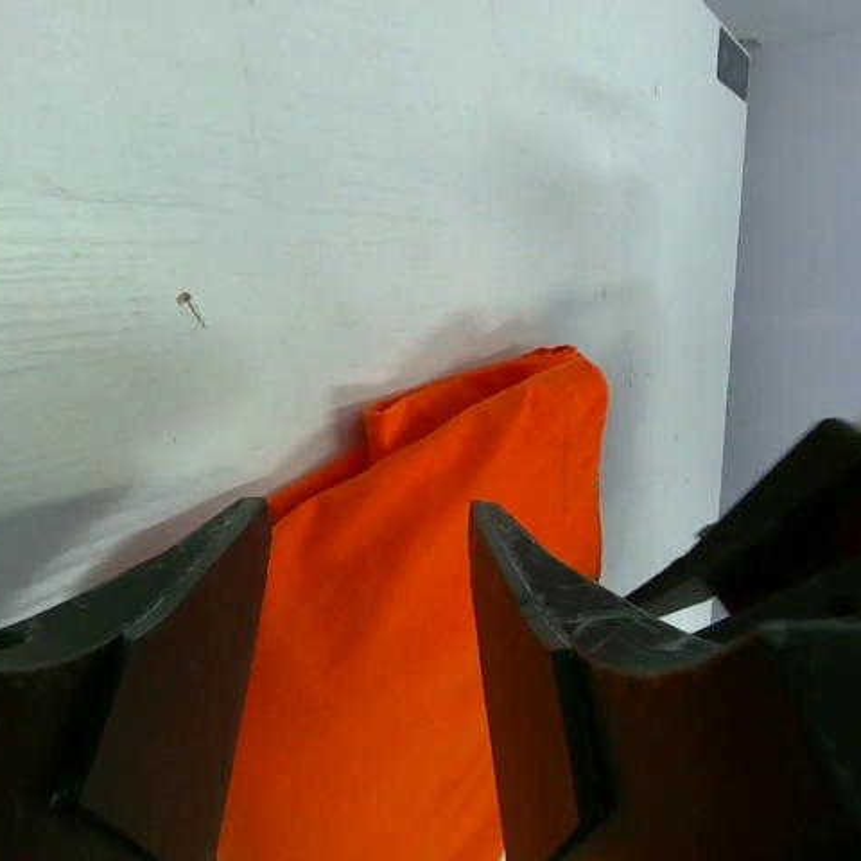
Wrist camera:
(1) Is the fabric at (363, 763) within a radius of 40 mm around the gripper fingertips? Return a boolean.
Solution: False
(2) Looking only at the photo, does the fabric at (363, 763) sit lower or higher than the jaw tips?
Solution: Lower
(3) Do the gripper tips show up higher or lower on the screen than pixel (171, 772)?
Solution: Higher
